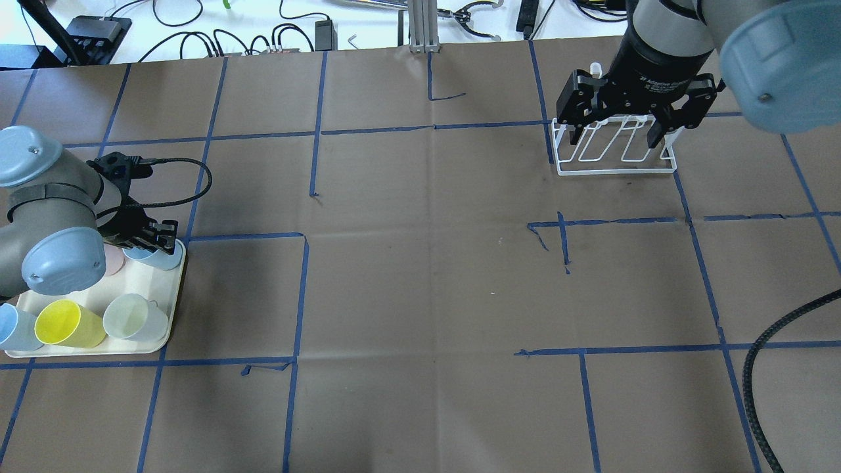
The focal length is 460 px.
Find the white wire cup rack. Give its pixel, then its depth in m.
(615, 146), 0.937 m
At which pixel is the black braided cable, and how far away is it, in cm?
(834, 295), 33.5 cm
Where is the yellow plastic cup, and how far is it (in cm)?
(61, 321), 80.2 cm
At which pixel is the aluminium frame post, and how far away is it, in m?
(423, 37), 1.029 m
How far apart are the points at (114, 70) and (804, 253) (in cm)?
152.2
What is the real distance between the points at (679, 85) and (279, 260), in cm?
70.6
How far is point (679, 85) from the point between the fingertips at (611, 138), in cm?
14.1
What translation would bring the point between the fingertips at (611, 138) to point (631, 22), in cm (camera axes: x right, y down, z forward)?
-4.7, -6.9, -15.6
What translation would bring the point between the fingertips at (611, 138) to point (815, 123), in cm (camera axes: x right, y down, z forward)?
0.3, 5.2, -28.6
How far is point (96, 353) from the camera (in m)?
0.812
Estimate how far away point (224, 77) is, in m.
1.085
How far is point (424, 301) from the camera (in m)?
0.826
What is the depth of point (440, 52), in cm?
105.6
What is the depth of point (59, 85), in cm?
109.9
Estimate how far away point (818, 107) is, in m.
0.257
